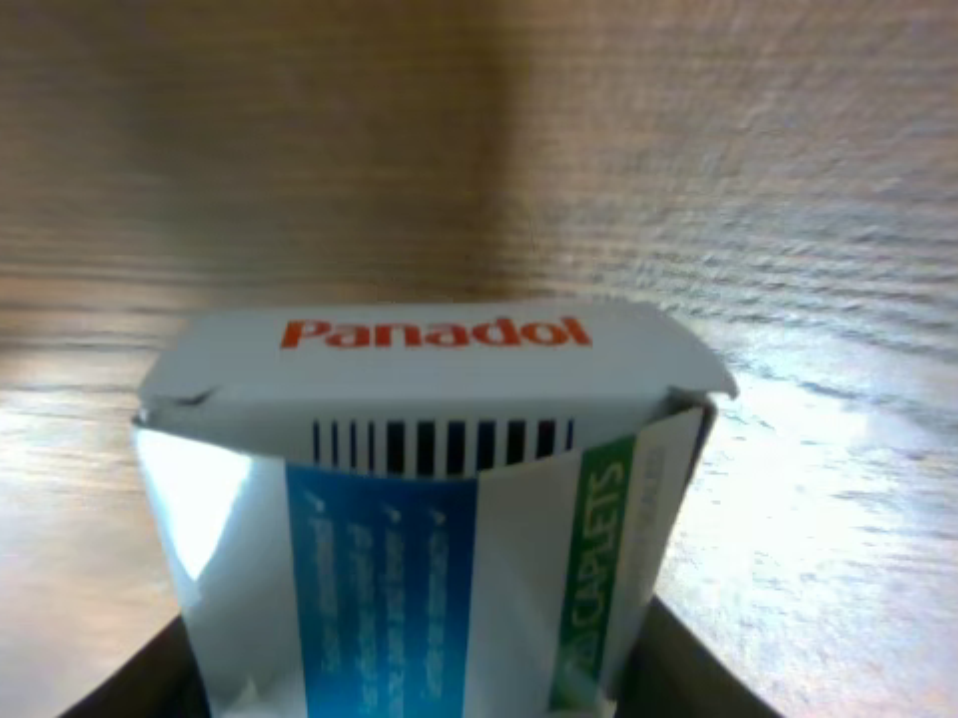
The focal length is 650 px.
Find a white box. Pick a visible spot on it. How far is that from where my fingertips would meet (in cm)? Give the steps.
Where the fingertips would meet: at (393, 594), depth: about 9.5 cm
White box: at (416, 461), depth: about 5.4 cm
Ahead = object depth - fingertip depth = 5.4 - 9.5 = -4.1 cm
Right of the fingertips: about 0.2 cm
Down from the fingertips: about -2.6 cm
Straight-line distance = sqrt(ahead^2 + right^2 + down^2) = sqrt((-4.1)^2 + 0.2^2 + (-2.6)^2) = 4.9 cm
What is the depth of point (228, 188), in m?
0.110
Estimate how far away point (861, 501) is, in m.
0.118
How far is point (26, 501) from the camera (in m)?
0.166
